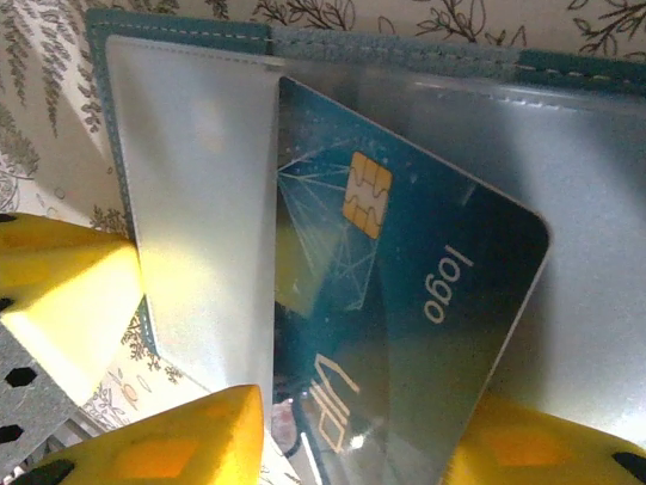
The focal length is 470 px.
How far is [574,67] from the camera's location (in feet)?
0.185

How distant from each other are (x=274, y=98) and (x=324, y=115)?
14mm

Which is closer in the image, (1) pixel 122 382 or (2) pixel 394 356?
(2) pixel 394 356

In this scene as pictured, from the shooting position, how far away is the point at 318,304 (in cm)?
8.5

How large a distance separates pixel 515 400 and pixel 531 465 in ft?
0.061

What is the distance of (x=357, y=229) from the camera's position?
2.82 inches

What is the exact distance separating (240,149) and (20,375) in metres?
0.074

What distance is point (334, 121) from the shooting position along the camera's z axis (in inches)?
2.78

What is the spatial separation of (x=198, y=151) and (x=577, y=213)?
7.3 cm

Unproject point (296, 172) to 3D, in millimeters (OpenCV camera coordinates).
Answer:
(-5, -12, 81)

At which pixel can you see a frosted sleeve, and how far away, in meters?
(194, 206), 0.107 meters

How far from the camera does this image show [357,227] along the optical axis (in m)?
0.072

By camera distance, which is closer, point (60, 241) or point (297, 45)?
point (297, 45)

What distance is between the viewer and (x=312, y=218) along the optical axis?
8.0 centimetres

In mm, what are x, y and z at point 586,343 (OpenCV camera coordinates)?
(39, 15, 68)

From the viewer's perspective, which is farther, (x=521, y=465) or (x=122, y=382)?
(x=122, y=382)

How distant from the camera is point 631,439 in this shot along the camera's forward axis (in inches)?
2.73

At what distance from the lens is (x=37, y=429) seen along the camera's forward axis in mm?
117
